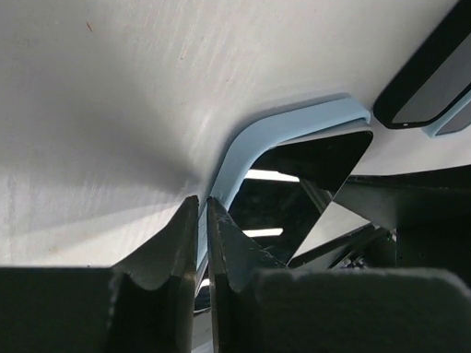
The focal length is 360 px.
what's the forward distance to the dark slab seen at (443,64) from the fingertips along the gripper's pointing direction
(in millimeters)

59 mm

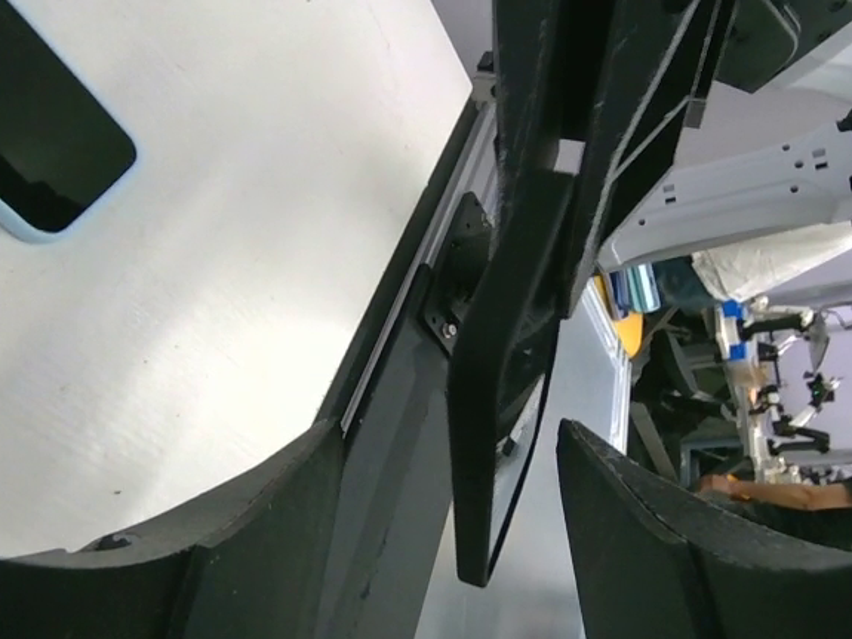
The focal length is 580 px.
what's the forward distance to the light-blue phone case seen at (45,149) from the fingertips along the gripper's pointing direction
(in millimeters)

156 mm

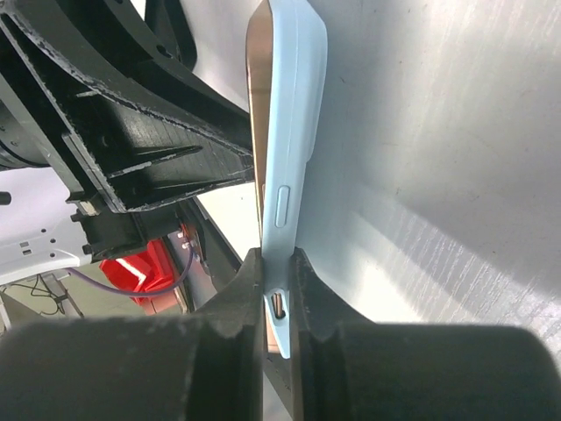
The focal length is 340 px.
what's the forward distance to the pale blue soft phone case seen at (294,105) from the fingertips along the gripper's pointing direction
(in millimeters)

9 mm

